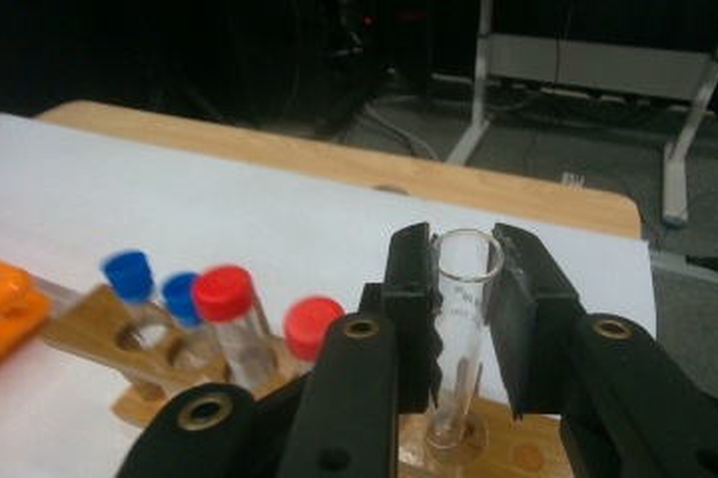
**Is a left pan the correct fix for the blue cap located at (x=126, y=269) being off-centre?**
yes

**From the camera's view, which side of the blue cap located at (x=126, y=269) should I push, right or left, to slide it toward the red cap located at (x=308, y=319)?**
left

